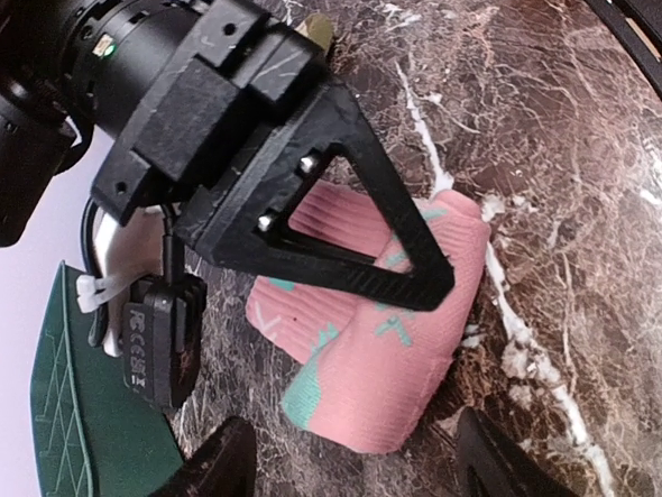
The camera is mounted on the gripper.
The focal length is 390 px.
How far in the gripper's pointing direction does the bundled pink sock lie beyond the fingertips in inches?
1.3 in
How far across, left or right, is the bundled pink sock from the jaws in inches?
Right 0.3 in
